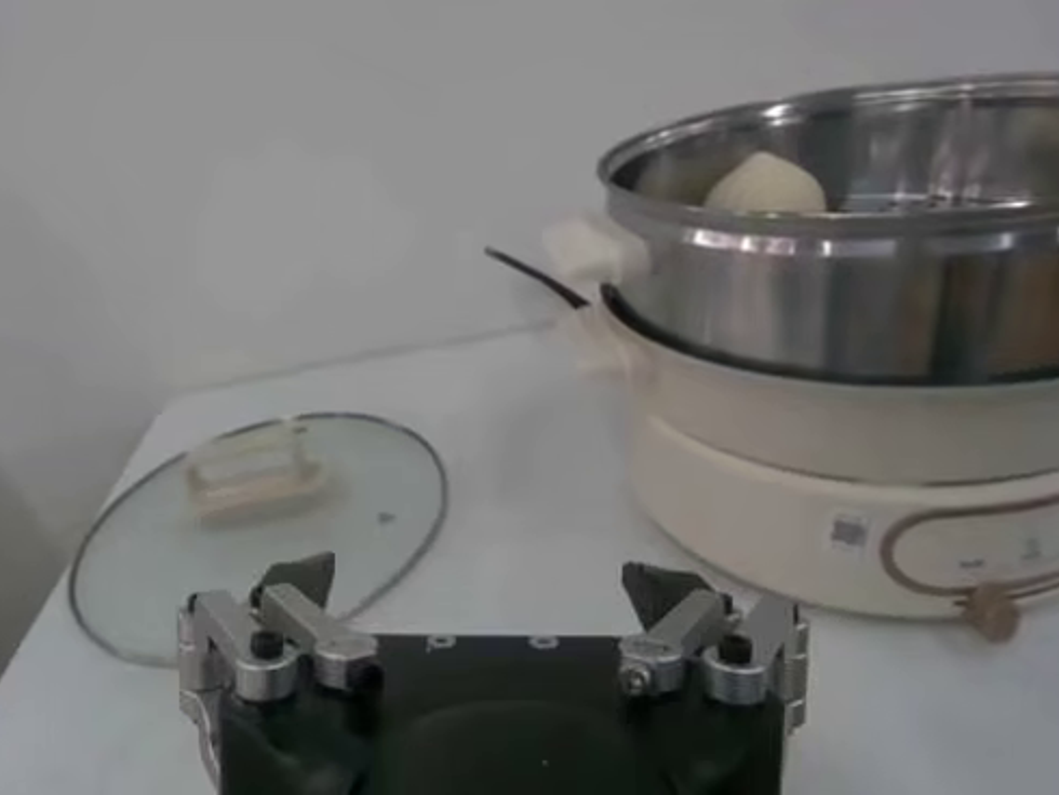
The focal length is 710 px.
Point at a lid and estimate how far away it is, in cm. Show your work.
Pixel: (312, 484)
Edges: (69, 584), (445, 482)
Size in the image = √((445 - 69)² + (584 - 482)²) = 390 px
Actual size ≈ 27.5 cm
Distance from the camera = focal length · actual size / size in the image = 710 · 27.5 / 390 = 50.1 cm
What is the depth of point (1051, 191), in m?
0.423
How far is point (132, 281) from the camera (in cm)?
69.2
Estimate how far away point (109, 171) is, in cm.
64.1
